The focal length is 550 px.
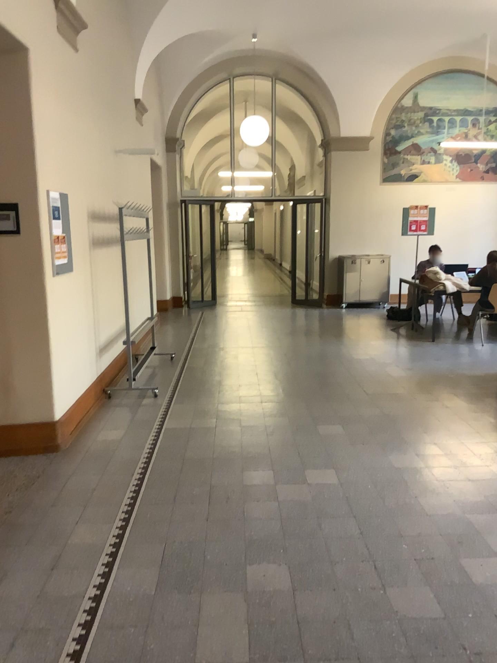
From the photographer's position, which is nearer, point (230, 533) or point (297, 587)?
point (297, 587)

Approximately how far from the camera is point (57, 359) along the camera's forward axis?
394cm

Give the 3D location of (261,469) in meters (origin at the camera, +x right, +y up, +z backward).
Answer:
(0.09, -0.93, -3.56)

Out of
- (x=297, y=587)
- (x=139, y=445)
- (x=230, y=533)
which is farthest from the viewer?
(x=139, y=445)

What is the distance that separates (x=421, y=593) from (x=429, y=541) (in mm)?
418

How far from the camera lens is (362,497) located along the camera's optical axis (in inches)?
125

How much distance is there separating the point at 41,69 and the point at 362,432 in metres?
3.39

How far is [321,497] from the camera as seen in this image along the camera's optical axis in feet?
10.4

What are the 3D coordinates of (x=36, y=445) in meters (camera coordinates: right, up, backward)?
(-1.48, -0.85, -3.86)

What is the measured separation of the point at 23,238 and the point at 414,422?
10.4 feet

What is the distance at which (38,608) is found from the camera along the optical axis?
7.46ft

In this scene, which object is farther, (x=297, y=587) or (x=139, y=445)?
(x=139, y=445)

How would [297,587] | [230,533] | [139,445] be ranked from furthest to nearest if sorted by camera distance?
[139,445] > [230,533] > [297,587]

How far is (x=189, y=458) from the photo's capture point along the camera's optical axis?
3719mm

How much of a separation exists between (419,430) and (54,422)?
8.81 ft

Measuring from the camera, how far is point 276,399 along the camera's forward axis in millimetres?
4914

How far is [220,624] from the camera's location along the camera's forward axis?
7.17 feet

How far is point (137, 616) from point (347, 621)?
843mm

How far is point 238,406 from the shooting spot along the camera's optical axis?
4.73 m

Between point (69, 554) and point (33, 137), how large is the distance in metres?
2.56

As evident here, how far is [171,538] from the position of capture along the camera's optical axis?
2.77m

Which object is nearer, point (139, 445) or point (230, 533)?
point (230, 533)

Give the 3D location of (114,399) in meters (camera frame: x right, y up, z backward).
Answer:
(-1.20, -0.67, -4.96)
